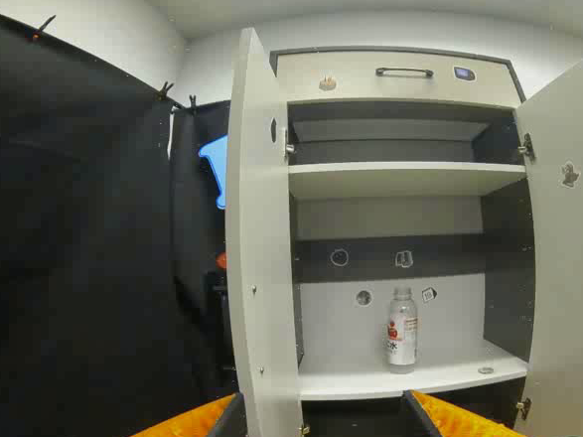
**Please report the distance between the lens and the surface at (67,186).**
27.1 in

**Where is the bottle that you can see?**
The bottle is standing on the lower shelf inside the open cabinet.

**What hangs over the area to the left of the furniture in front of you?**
A large black cloth or curtain hangs there, held up by clips.

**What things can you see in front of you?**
I can see an open cabinet with shelves and a drawer, a clear bottle, several small stickers, black curtains, a blue object and my orange gripper fingers.

